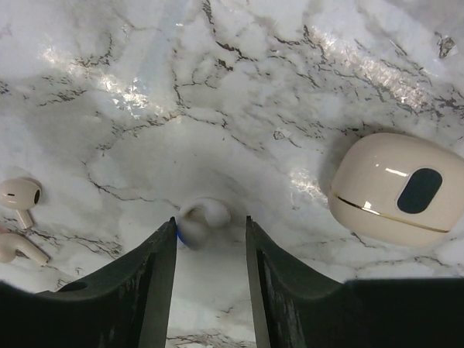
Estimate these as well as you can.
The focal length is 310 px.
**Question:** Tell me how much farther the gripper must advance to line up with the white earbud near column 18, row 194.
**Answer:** 0.011 meters.

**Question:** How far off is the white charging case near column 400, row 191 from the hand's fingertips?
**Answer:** 0.083 meters.

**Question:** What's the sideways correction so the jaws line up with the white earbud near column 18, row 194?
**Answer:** 0.093 meters left.

